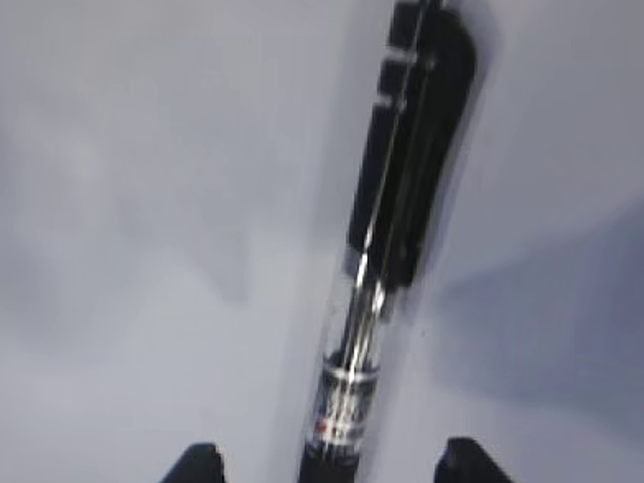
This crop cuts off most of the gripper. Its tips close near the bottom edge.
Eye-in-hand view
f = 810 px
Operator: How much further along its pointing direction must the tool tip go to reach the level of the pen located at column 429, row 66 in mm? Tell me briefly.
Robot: Still 43 mm.
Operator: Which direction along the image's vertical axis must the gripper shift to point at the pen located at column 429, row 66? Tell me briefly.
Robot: Up in the wrist-cam view.
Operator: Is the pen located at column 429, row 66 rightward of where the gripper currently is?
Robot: Yes.
